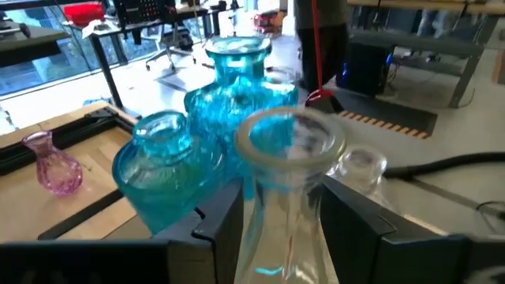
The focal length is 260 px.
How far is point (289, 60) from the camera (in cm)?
352.8
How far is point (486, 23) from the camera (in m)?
2.069
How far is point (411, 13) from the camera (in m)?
2.488
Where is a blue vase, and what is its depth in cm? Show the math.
Pixel: (169, 164)
Edge pixels: (126, 196), (200, 139)
Size in the image = sqrt((200 - 126)^2 + (196 - 139)^2) = 93 px
Actual size: about 5.3 cm
Depth = focal length * actual size / size in the image = 260 * 5.3 / 93 = 14.8 cm
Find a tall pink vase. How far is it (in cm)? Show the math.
Pixel: (58, 168)
Edge pixels: (27, 136), (74, 190)
Size in the image = sqrt((74 - 27)^2 + (190 - 136)^2) = 72 px
Actual size: about 11.1 cm
Depth = focal length * actual size / size in the image = 260 * 11.1 / 72 = 40.1 cm
